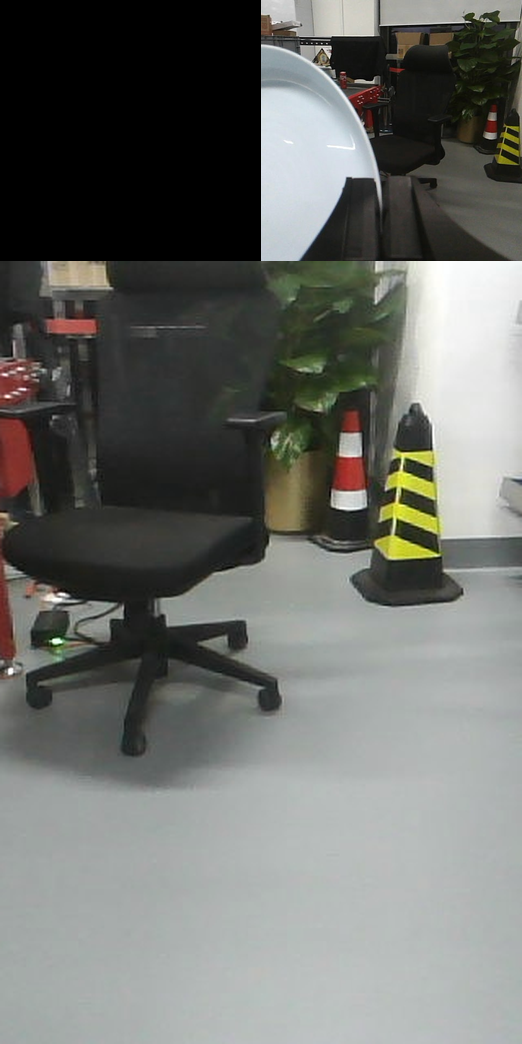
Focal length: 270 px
Prompt: Which is nearer in depth, the black office chair at <417, 108> or point <273, 51>?
Response: Of the black office chair at <417, 108> and point <273, 51>, the lower depth value goes to point <273, 51>.

Prompt: distance from camera to point <295, 244>? (Unit: meters)
Response: The estimated depth of point <295, 244> from the camera is 0.156 meters.

Prompt: How far does the camera sit from point <520, 221>? (Unit: meters)
Response: The depth at point <520, 221> is 1.786 meters.

Prompt: Tell me the distance from the viewpoint to point <397, 18>. (Unit: meters)
Response: The depth of point <397, 18> is 3.258 meters.

Prompt: Which is more close to camera, point <269, 101> or point <334, 221>?
Response: Depth-wise, of point <269, 101> and point <334, 221>, the nearer is point <334, 221>.

Prompt: How distant is point <273, 51> from the black office chair at <417, 108>? (Unit: meters)
Response: Measured point to point, the black office chair at <417, 108> and point <273, 51> are 1.782 meters apart.

Prompt: Let me check the distance from point <520, 221> to point <295, 244>. (Unit: meters)
Response: Measured point to point, point <520, 221> and point <295, 244> are 1.921 meters apart.

Prompt: What is the direct line distance between point <471, 183> and point <269, 101>? (Unit: meters)
Response: The straight-line distance between point <471, 183> and point <269, 101> is 2.255 meters.

